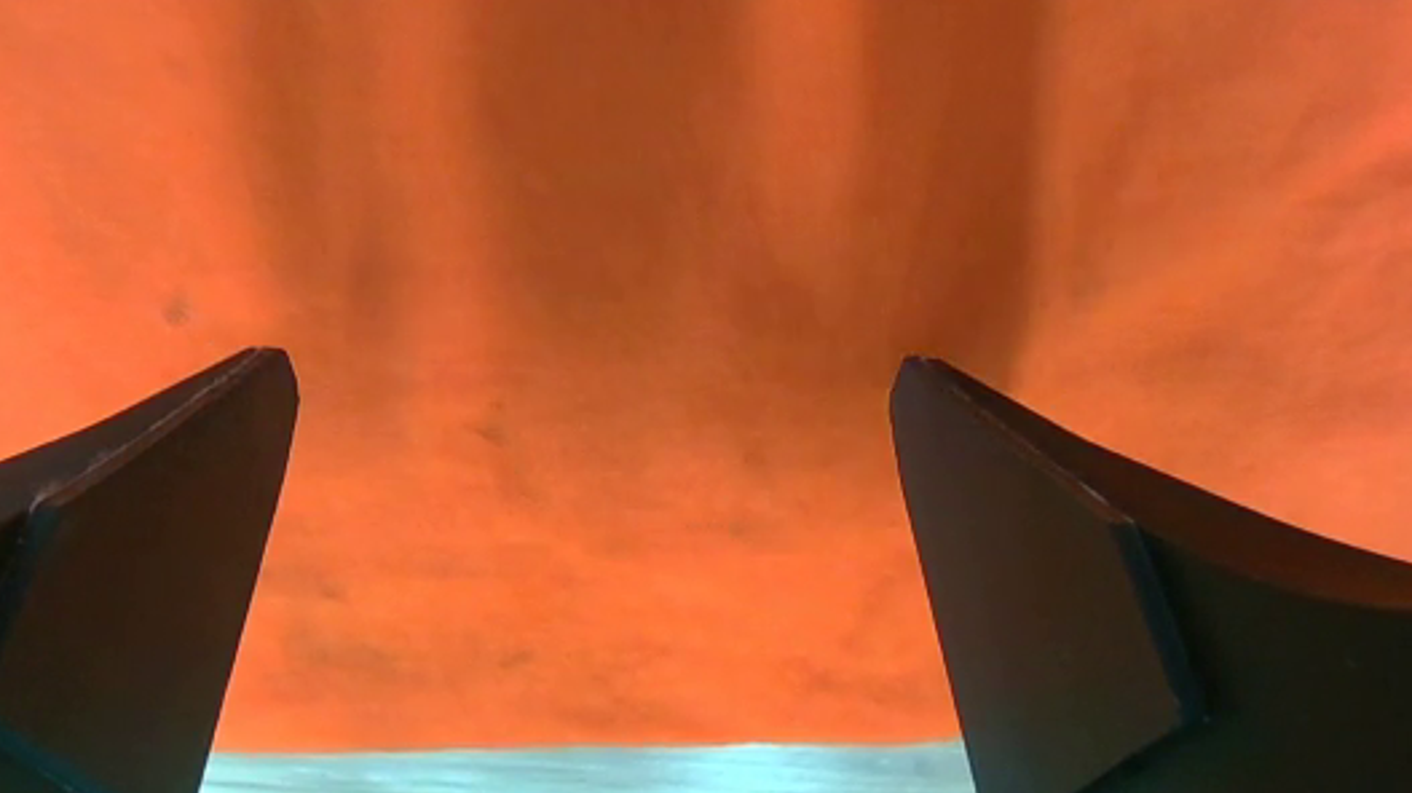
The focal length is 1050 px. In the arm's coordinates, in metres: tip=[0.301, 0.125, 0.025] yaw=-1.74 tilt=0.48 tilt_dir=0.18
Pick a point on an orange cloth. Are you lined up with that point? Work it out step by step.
Orange cloth: at (604, 33)
Spot straight below the gripper: (603, 337)
Error right in the image ≈ 0.000 m
Error up in the image ≈ 0.047 m
Image right, in the arm's axes = (cos(yaw), sin(yaw)) = (cos(-1.74), sin(-1.74)) = (-0.168, -0.986)
Image up, in the arm's axes = (-sin(yaw), cos(yaw)) = (0.986, -0.168)
Move = error right · image right + error up · image up = 0.000 · (-0.168, -0.986) + 0.047 · (0.986, -0.168) = (0.046, -0.008) m
Goal = tip + move = (0.301, 0.125) + (0.046, -0.008) = (0.347, 0.117) m
Distance to move = √(0.046² + (-0.008)²) = 0.047 m
Lined up (within 0.02 m)? 0.047 ≥ 0.02, so no
